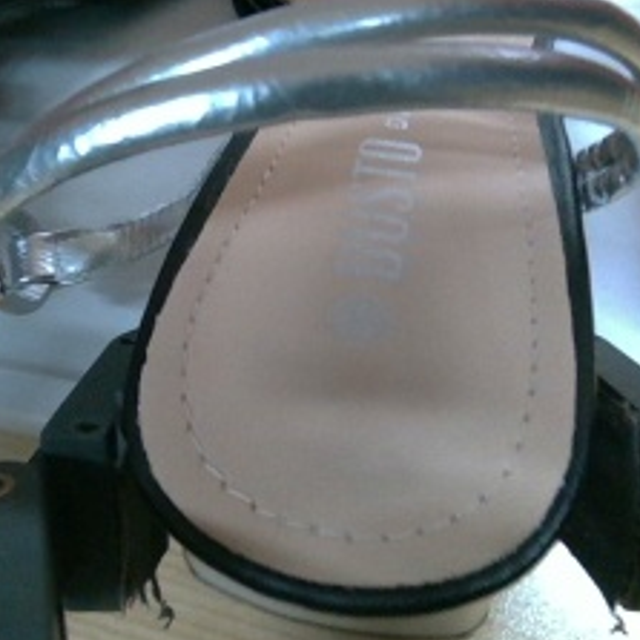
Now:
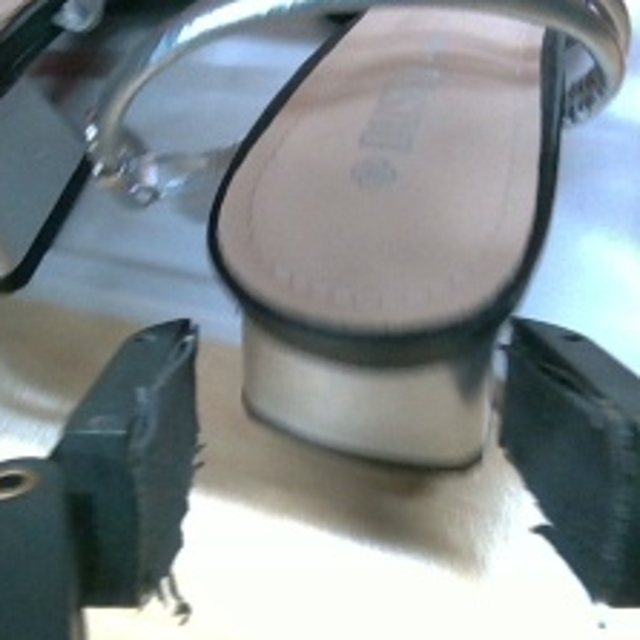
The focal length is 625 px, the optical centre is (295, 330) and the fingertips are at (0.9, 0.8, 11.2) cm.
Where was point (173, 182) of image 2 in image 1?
[76, 266]
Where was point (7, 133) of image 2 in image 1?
out of view
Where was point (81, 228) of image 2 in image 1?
out of view
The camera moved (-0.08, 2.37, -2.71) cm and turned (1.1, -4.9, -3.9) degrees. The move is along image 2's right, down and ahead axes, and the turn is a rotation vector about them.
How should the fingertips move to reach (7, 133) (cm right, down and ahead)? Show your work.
Match in image 1: out of view, so can't triangulate
Estimated depth ~ 14.5 cm
Right of the camera = (x - centre x) * depth / focal length = (7 - 295) * 14.5 / 625 = -6.7 cm
Down from the camera = (y - centre y) * depth / focal length = (133 - 330) * 14.5 / 625 = -4.6 cm
Offset = (right, down, depth) - fingertips = (-6.7, -4.6, 14.5) - (0.9, 0.8, 11.2) = (-7.6, -5.4, 3.3) cm
If I closed now, would that point be between the fingertips? no
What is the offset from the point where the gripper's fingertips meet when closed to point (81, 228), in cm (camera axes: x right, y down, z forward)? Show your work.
Match in image 1: out of view, so can't triangulate
Estimated depth ~ 16.9 cm
Right of the camera = (x - centre x) * depth / focal length = (81 - 295) * 16.9 / 625 = -5.8 cm
Down from the camera = (y - centre y) * depth / focal length = (228 - 330) * 16.9 / 625 = -2.8 cm
Offset = (right, down, depth) - fingertips = (-5.8, -2.8, 16.9) - (0.9, 0.8, 11.2) = (-6.7, -3.6, 5.7) cm
If I closed now, would that point be between the fingertips? no
